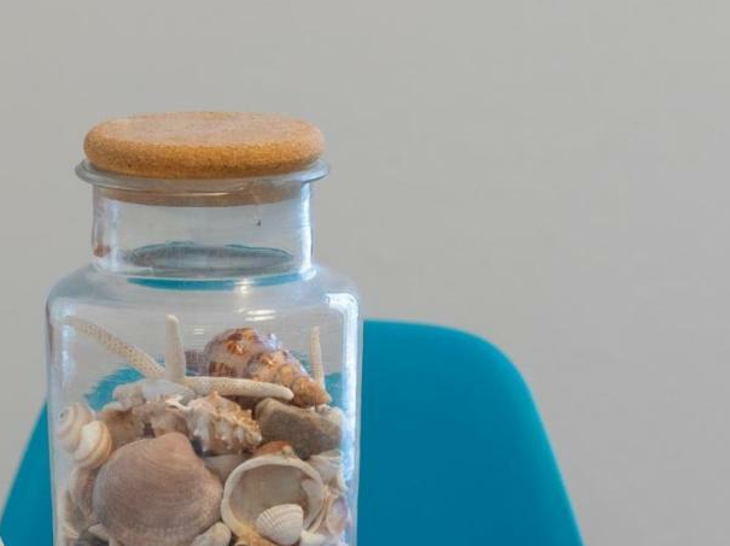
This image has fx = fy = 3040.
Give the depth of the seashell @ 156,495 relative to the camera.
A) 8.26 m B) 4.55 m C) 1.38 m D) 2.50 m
C
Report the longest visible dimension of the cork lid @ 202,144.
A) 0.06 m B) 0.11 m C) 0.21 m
B
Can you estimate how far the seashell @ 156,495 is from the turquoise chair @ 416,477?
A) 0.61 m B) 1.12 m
A
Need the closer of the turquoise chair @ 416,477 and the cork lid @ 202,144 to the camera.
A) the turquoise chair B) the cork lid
B
